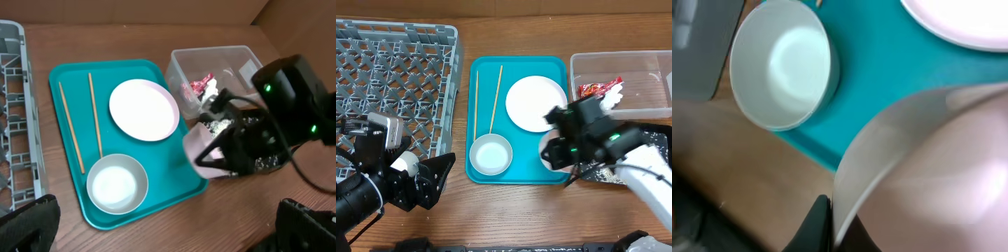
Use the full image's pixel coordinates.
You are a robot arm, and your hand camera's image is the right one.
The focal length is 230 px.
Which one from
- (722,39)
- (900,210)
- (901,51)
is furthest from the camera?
(722,39)

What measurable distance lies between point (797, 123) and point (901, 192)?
114mm

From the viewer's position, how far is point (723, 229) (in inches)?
12.31

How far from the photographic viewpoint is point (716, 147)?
32.8cm

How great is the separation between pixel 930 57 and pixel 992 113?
0.10m

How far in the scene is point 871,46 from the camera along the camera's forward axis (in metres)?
0.22

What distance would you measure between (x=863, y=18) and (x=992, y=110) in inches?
6.11

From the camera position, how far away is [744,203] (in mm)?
314

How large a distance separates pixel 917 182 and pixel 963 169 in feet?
0.09

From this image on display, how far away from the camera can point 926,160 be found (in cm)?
12.3

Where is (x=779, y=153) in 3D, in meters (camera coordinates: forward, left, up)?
(0.279, 0.075, -0.034)

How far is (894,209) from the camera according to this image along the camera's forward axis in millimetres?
124

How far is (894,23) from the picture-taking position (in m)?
0.21

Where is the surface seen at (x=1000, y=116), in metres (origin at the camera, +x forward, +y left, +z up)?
(0.109, -0.075, 0.004)

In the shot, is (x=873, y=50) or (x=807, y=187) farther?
(x=807, y=187)

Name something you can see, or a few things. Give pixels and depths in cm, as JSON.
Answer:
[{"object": "small white bowl", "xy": [946, 176], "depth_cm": 12.8}]

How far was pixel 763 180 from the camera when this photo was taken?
295mm

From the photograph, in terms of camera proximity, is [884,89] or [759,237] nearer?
[884,89]
